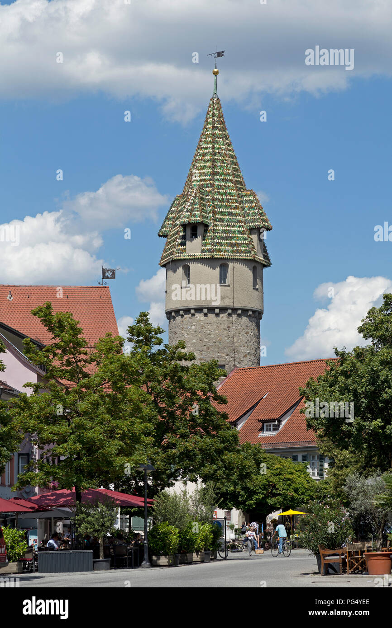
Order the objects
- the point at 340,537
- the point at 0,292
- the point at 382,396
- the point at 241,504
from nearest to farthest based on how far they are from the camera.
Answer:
1. the point at 340,537
2. the point at 382,396
3. the point at 241,504
4. the point at 0,292

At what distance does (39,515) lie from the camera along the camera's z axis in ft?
118

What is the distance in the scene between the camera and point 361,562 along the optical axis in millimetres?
26750

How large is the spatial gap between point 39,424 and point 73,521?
3.68 metres

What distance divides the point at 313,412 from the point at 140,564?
28.4 ft

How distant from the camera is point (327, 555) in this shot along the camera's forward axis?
2759 cm

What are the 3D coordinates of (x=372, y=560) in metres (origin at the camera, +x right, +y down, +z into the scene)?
(4.39, 6.14, 25.50)

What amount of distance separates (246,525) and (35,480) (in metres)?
26.5

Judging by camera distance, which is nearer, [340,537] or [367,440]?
[340,537]

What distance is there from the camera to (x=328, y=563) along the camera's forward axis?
27203mm

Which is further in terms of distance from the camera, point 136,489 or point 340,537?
point 136,489

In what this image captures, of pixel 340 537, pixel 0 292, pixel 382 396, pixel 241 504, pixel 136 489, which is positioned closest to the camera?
pixel 340 537

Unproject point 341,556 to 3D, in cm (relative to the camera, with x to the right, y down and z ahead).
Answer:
(379, 636, 2686)

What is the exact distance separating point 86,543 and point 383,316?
13386 mm

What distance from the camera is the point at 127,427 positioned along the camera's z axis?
35.4m

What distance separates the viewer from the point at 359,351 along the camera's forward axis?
37.7m

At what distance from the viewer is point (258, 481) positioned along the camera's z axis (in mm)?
54562

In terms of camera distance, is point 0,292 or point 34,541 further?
point 0,292

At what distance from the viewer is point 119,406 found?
36.2 m

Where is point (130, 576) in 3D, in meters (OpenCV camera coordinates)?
(-1.87, 7.54, 29.42)

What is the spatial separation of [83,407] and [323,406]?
900 centimetres

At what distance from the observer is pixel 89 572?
3228cm
